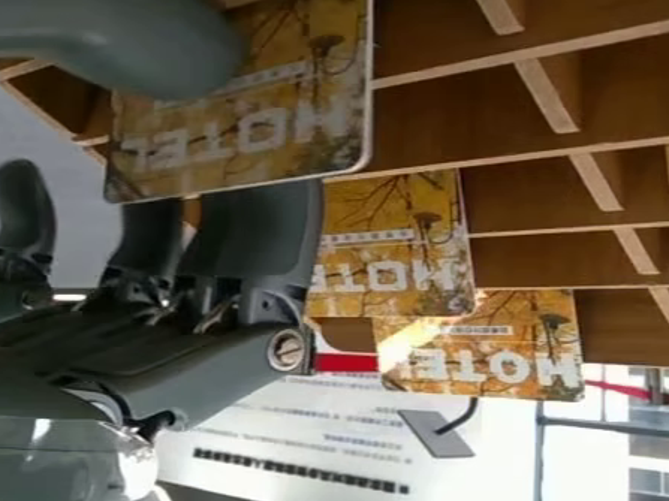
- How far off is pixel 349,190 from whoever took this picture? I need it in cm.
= 18.2
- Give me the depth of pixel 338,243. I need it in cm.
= 18.4
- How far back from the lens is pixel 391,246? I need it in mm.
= 179
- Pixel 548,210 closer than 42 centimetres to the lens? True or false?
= true
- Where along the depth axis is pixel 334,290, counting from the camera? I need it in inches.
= 7.3
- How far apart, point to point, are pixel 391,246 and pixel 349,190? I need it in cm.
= 1.9
